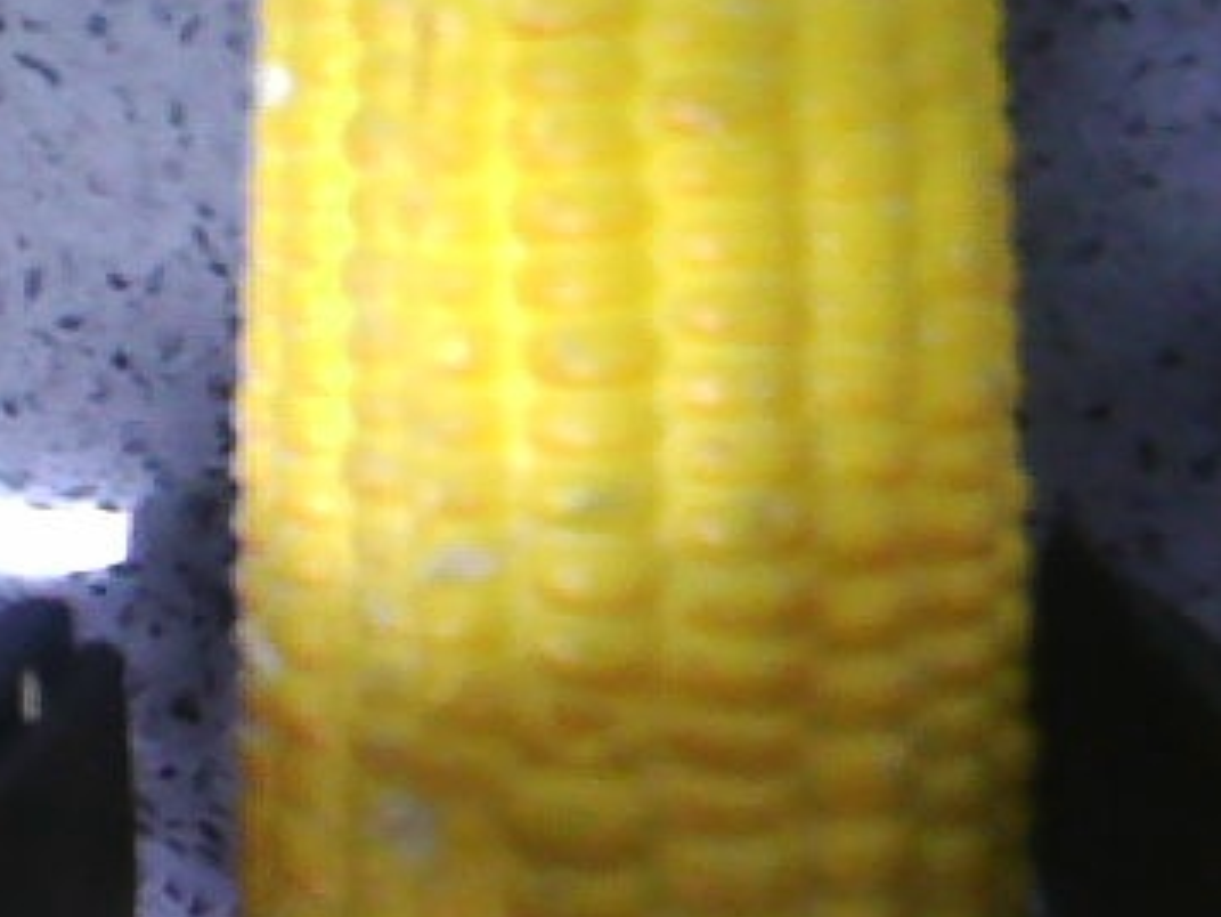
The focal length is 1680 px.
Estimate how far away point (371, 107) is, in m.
0.094
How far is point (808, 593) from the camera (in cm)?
9.0
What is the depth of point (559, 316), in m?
0.090
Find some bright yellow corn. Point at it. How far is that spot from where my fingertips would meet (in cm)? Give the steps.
Where the fingertips would meet: pixel (576, 709), depth ≈ 11.7 cm
Bright yellow corn: pixel (631, 576), depth ≈ 9.0 cm
Forward = object depth − fingertip depth = 9.0 − 11.7 = -2.7 cm
Right of the fingertips ≈ 0.2 cm
Down from the fingertips ≈ -1.4 cm
Distance = √(forward² + right² + down²) = √((-2.7)² + 0.2² + (-1.4)²) = 3.0 cm
